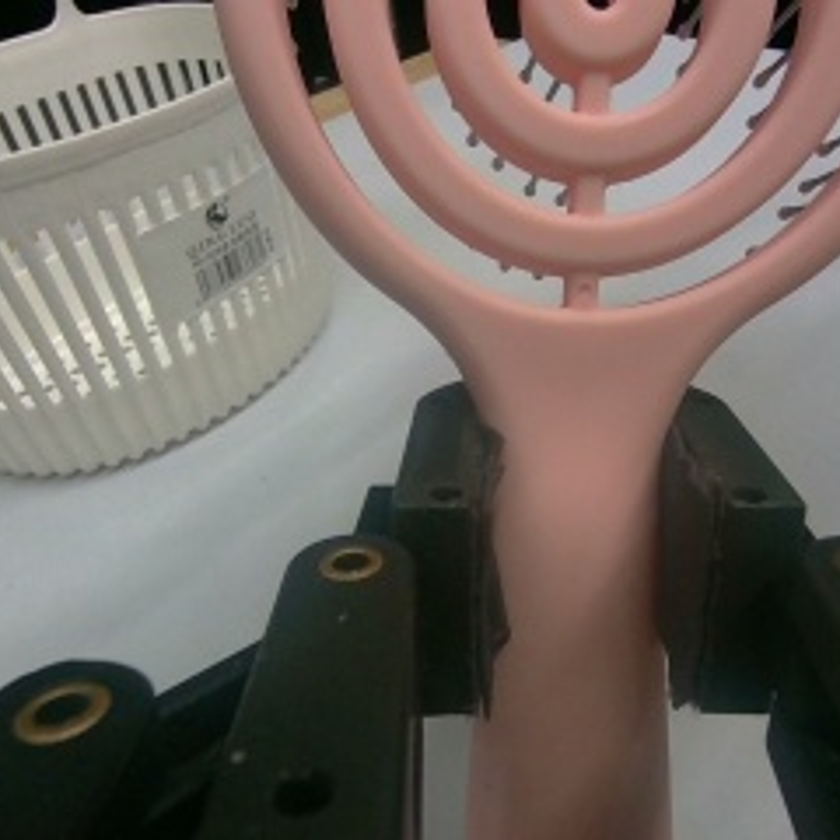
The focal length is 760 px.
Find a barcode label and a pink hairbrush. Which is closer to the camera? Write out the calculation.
Barcode label: pixel (218, 243), depth ≈ 22.2 cm
Pink hairbrush: pixel (579, 372), depth ≈ 8.3 cm
Compare the depths: 8.3 < 22.2
Answer: pink hairbrush
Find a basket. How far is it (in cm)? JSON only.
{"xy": [43, 236], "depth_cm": 19.0}
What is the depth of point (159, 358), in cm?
22.5
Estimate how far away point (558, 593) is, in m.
0.090
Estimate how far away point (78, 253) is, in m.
0.200
